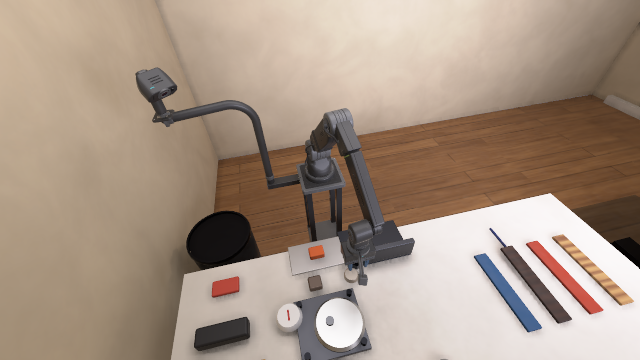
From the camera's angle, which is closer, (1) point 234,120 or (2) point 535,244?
(2) point 535,244

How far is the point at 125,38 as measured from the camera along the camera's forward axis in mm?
1358

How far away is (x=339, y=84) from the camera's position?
2.568 m

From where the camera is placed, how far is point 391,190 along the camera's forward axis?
7.793 ft

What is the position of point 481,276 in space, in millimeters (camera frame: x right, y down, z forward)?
(599, 358, 1012)

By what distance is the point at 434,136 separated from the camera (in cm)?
291.7

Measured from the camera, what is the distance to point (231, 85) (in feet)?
7.740

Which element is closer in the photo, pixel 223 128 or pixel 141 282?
pixel 141 282

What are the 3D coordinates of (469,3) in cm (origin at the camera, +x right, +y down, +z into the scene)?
(127.9, -151.0, 233.6)

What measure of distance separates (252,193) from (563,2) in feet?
10.963

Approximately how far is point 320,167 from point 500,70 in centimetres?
276.7

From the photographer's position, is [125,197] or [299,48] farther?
[299,48]

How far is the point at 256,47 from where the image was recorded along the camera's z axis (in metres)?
2.203

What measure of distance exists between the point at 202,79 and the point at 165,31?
1.340 ft

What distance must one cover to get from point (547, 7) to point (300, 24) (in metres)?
2.300

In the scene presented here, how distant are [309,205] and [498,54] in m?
2.726

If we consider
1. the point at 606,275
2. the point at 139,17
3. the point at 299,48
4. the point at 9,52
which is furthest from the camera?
the point at 299,48

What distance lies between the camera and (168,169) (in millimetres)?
1567

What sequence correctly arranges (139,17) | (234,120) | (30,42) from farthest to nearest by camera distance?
(234,120)
(139,17)
(30,42)

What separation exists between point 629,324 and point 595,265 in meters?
0.201

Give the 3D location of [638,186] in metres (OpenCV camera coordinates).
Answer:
(2.627, 0.054, 2.252)

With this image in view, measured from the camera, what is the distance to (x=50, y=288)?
0.707m

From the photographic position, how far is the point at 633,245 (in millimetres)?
1795
